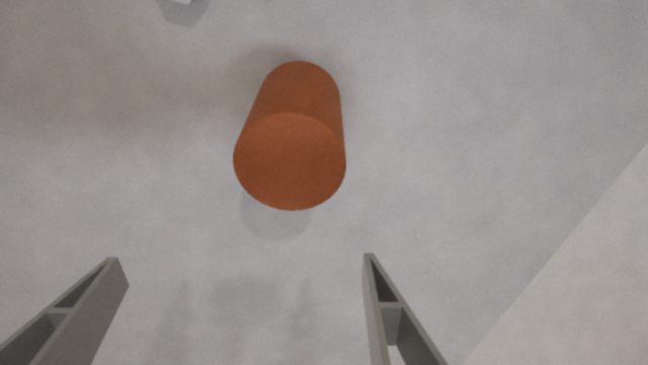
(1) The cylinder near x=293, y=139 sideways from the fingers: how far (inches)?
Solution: 0.7 right
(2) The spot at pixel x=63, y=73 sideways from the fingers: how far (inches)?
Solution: 4.9 left
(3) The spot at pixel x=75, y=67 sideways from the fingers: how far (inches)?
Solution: 4.6 left
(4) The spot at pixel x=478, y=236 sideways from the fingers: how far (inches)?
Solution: 6.1 right
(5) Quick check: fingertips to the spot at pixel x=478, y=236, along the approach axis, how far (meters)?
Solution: 0.121
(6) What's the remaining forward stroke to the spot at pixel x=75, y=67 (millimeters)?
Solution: 125
